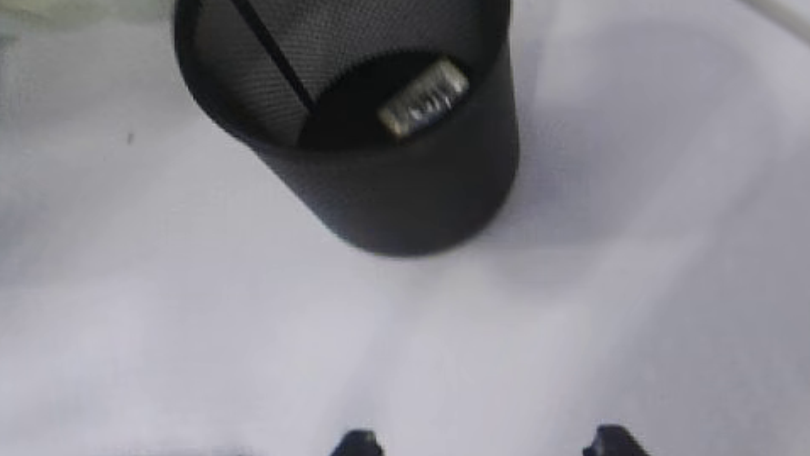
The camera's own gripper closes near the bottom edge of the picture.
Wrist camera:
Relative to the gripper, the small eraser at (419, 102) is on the left.
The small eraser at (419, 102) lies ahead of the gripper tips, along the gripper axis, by 0.20 meters.
